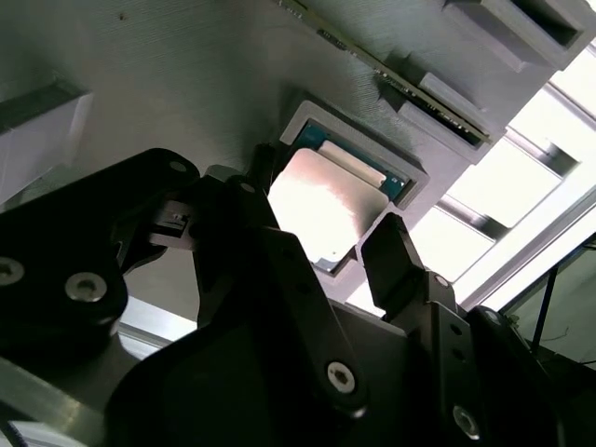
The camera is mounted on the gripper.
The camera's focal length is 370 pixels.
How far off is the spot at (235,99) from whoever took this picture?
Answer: Somewhere near 13.7 centimetres.
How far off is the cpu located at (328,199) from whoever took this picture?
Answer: Somewhere near 14.3 centimetres.
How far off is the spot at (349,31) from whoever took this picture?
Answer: Somewhere near 12.5 centimetres.
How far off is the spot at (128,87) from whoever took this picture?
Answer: Somewhere near 13.4 centimetres.
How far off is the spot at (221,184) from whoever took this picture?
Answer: Somewhere near 11.7 centimetres.
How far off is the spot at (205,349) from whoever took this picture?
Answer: Somewhere near 6.6 centimetres.
